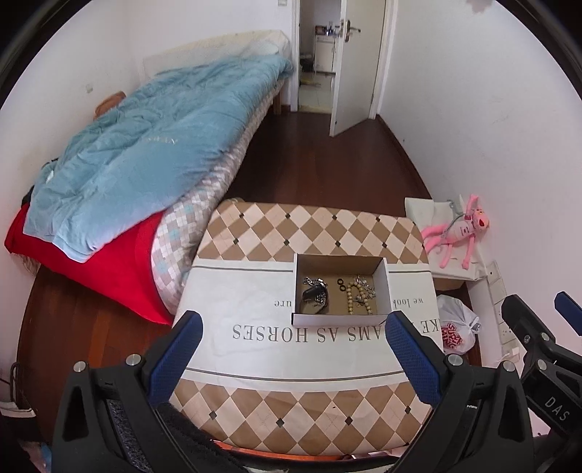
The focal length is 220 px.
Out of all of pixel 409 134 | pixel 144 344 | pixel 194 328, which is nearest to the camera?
pixel 194 328

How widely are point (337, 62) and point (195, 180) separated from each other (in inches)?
56.21

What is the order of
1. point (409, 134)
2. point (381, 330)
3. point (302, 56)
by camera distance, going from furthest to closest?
1. point (302, 56)
2. point (409, 134)
3. point (381, 330)

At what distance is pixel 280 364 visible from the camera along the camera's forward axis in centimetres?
36.4

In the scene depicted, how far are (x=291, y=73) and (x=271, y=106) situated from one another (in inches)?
19.36

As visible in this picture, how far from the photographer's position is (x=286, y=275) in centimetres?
47.2

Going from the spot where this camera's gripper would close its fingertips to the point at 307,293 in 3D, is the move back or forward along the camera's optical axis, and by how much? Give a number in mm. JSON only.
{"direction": "forward", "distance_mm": 287}

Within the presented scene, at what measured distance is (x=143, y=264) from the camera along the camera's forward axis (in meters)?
0.451

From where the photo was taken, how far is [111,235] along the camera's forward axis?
411 millimetres

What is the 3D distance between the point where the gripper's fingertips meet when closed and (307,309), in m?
0.311

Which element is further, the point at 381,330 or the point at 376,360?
the point at 381,330

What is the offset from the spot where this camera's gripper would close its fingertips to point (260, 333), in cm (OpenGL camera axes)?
(-6.0, -12.9, -26.7)

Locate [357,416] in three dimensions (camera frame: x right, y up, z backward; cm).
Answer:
(11.6, -30.2, -30.2)

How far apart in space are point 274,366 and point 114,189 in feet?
1.744

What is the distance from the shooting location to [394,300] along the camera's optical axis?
1.438ft

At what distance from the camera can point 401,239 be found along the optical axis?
534 mm

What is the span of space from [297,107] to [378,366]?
242.7 cm

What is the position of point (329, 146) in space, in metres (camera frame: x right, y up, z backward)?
(0.293, 0.799, -1.638)

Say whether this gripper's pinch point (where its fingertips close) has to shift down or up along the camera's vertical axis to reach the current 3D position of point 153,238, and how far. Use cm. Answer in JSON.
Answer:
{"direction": "up", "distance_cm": 5.6}

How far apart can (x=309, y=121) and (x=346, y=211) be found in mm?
1768

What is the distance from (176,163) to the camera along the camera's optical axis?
0.502 meters

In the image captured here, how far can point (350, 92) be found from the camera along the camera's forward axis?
1510 millimetres

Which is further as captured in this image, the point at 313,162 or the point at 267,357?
the point at 313,162

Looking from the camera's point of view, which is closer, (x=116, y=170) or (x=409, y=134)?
(x=116, y=170)

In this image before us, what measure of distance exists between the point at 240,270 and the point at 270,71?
4.637 ft

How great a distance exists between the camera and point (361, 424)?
29.2 cm

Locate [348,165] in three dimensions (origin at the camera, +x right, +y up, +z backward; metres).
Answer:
(0.400, 0.590, -1.495)
